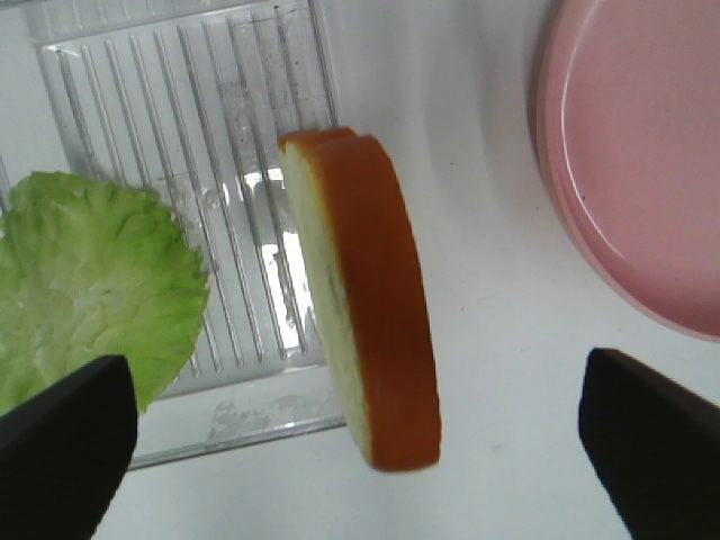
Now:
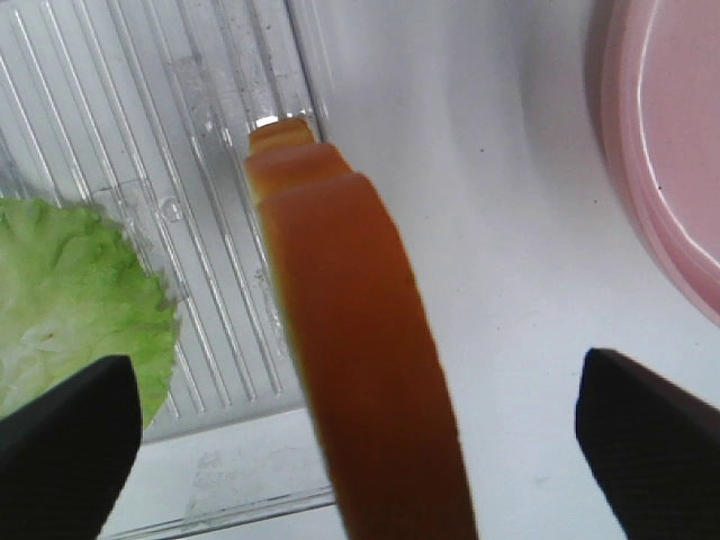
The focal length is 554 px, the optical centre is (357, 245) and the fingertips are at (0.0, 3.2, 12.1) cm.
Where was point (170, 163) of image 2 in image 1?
[214, 162]
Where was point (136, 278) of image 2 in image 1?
[179, 251]
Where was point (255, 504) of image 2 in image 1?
[265, 430]
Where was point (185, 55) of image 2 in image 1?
[233, 80]
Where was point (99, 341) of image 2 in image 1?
[144, 301]
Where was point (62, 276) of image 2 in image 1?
[122, 244]
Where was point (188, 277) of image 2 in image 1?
[219, 254]
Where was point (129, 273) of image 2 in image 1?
[174, 247]
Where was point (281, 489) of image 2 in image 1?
[286, 420]
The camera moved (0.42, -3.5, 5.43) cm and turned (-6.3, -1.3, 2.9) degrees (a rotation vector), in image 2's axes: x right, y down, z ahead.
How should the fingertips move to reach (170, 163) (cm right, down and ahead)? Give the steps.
Same point in image 1: (214, 162)
Lens distortion: small
Without the rotation = (214, 162) rotated by (6.3, 1.3, -2.9) degrees = (219, 106)
Disparity in y = 106 - 163 = -57 px
Pixels from centre = 106 - 245 = -139 px
Depth = (focal length · move down - pixels from centre · move ahead) / disparity = (554 · (-3.5) - (-139) · 5.43) / (-57) = (-1939 - (-754.77)) / (-57) = -1184.23 / (-57) = 20.8 cm
Right of the camera = (x - centre x) · depth / focal length = (170 - 357) · 20.8 / 554 = -7.0 cm
Down from the camera = (y - centre y) · depth / focal length = (163 - 245) · 20.8 / 554 = -3.1 cm
From the fingertips = (right, down, depth) - fingertips = (-7.0, -3.1, 20.8) - (0.0, 3.2, 12.1) = (-7.0, -6.3, 8.7) cm
Between the fingers? no
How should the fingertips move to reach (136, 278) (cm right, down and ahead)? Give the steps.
Same point in image 1: (179, 251)
Lens distortion: small
Without the rotation = (179, 251) rotated by (6.3, 1.3, -2.9) degrees = (191, 199)
Disparity in y = 199 - 278 = -79 px
Pixels from centre = 199 - 245 = -46 px
Depth = (focal length · move down - pixels from centre · move ahead) / disparity = (554 · (-3.5) - (-46) · 5.43) / (-79) = (-1939 - (-249.78)) / (-79) = -1689.22 / (-79) = 21.4 cm
Right of the camera = (x - centre x) · depth / focal length = (136 - 357) · 21.4 / 554 = -8.5 cm
Down from the camera = (y - centre y) · depth / focal length = (278 - 245) · 21.4 / 554 = 1.3 cm
From the fingertips = (right, down, depth) - fingertips = (-8.5, 1.3, 21.4) - (0.0, 3.2, 12.1) = (-8.5, -1.9, 9.3) cm
Between the fingers? no
